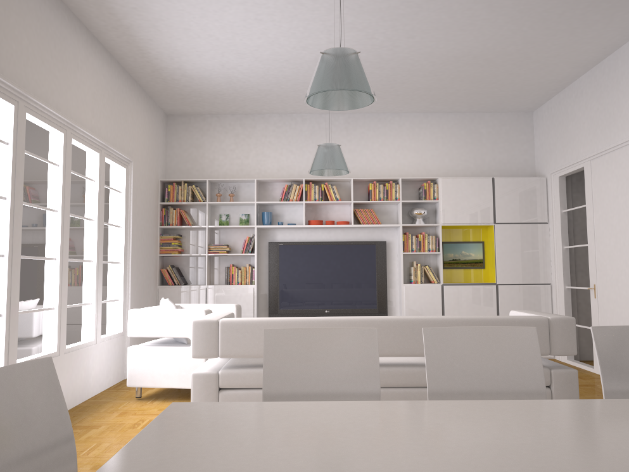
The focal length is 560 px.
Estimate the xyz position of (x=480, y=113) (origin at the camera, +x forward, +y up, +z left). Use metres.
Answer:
(8.21, 1.80, -2.43)

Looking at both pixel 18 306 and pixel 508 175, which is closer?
pixel 18 306

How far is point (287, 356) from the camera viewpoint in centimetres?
232

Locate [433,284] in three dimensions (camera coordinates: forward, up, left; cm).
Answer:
(767, -66, -162)

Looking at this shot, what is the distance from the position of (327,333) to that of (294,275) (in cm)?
551

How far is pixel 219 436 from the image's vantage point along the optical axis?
151cm

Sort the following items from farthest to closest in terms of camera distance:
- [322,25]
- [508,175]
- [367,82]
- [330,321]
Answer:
[508,175] → [322,25] → [330,321] → [367,82]

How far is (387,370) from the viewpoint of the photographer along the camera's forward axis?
12.5 ft

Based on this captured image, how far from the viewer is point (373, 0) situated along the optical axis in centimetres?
481

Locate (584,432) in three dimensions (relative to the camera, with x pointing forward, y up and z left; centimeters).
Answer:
(152, -53, -73)

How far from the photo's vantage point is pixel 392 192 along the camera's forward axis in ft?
25.7

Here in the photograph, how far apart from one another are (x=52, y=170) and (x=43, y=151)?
8.2 inches

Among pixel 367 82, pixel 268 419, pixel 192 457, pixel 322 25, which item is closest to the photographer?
pixel 192 457

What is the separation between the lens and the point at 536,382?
7.45ft

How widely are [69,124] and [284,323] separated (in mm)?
2683

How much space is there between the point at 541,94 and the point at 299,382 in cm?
645

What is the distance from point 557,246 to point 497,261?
78cm

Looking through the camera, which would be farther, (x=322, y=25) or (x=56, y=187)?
(x=322, y=25)

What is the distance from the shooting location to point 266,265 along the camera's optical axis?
7961mm

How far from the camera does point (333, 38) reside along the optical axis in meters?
5.59

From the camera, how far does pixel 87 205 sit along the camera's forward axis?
17.7ft

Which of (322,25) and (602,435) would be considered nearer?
(602,435)

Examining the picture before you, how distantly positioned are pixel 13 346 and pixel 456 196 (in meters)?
5.70
